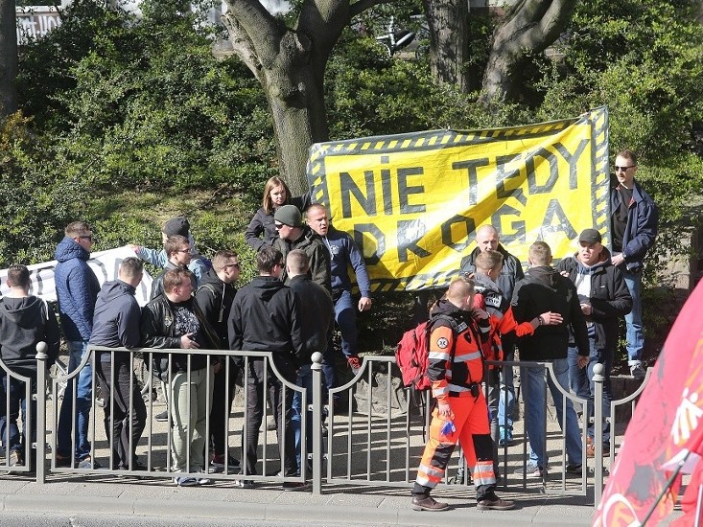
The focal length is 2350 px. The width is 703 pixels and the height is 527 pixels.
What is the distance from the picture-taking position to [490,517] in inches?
599

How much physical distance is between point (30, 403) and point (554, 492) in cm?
372

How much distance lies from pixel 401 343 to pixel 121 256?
582 centimetres

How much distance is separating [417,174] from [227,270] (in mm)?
4252

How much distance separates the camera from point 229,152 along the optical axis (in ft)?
98.1

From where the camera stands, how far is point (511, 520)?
49.5 ft

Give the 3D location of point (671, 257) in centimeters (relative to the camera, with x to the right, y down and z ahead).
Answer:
(315, -6, 2316)

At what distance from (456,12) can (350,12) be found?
6.58 meters

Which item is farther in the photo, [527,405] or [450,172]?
[450,172]

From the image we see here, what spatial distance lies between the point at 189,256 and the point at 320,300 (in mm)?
1455

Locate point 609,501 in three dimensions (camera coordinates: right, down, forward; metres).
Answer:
(0.95, 0.88, 8.70)

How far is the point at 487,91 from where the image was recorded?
29838 millimetres

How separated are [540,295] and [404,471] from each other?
1822 mm

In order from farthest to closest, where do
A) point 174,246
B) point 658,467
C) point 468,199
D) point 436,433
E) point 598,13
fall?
1. point 598,13
2. point 468,199
3. point 174,246
4. point 436,433
5. point 658,467

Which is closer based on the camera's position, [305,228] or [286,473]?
[286,473]

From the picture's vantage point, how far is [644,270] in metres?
22.3

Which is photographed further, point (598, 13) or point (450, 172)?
point (598, 13)

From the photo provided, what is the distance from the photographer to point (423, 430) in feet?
57.3

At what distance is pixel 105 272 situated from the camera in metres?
20.6

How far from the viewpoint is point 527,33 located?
2978cm

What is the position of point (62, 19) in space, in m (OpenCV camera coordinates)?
(-4.27, -3.61, 34.73)

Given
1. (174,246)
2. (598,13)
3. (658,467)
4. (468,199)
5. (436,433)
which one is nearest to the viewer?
(658,467)

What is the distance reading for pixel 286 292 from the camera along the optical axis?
16.2 m
